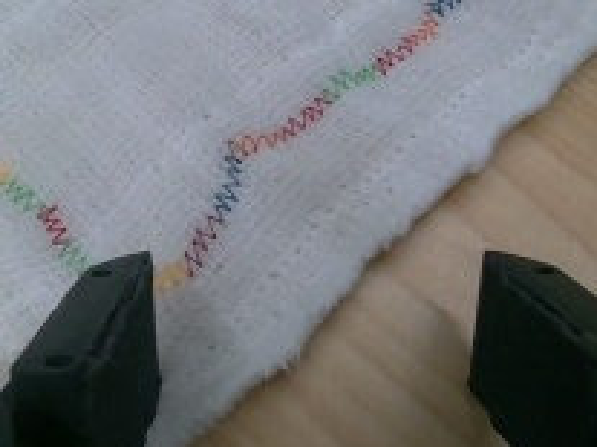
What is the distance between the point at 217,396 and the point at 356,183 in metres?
0.049

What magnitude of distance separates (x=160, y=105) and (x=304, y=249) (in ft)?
0.143

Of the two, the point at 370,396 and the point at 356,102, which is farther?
the point at 356,102

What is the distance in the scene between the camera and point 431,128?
13.0 cm

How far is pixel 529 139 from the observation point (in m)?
0.130

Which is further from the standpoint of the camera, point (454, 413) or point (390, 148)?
point (390, 148)

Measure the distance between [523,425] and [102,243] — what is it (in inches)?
3.07

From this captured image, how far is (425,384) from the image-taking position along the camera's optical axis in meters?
0.108

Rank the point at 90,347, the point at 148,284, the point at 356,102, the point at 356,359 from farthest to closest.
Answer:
the point at 356,102, the point at 356,359, the point at 148,284, the point at 90,347

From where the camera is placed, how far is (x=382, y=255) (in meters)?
0.118

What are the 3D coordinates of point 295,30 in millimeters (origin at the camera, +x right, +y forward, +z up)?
(-1, 140, 42)

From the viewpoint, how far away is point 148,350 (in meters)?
0.086

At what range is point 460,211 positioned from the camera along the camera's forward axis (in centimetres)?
12.2

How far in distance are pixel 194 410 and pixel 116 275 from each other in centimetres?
3.2

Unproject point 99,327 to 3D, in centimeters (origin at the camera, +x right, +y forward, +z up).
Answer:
(-2.3, 7.0, -1.2)

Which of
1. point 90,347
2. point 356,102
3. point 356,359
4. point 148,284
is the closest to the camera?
point 90,347

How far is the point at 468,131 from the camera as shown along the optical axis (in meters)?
0.130

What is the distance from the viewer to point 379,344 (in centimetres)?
11.0

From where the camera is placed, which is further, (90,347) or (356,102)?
(356,102)

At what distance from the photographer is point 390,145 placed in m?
0.128

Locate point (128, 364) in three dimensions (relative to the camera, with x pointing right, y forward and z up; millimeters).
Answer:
(-21, 75, -17)
